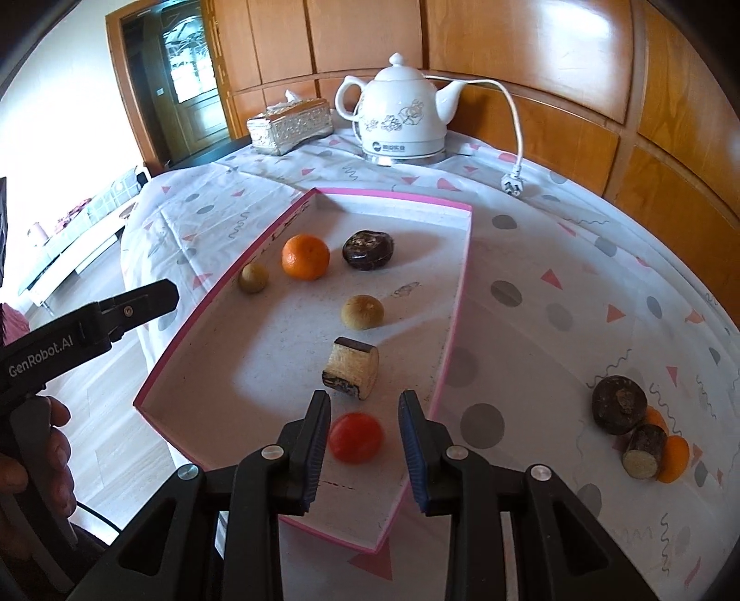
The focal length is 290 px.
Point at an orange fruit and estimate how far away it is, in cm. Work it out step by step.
Pixel: (304, 257)
Endpoints: (282, 251), (328, 263)
Size in the image = √((328 − 282)² + (263 − 251)²) = 48 px
True size ≈ 4.0 cm
Distance from the camera = focal length × true size / size in the image = 290 × 4.0 / 48 = 24.2 cm
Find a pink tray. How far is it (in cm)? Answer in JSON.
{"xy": [240, 372], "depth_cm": 19.4}
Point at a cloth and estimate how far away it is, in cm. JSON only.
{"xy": [574, 297], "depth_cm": 21.9}
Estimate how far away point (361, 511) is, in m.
0.132
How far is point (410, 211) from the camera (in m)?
0.287
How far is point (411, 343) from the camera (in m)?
0.198
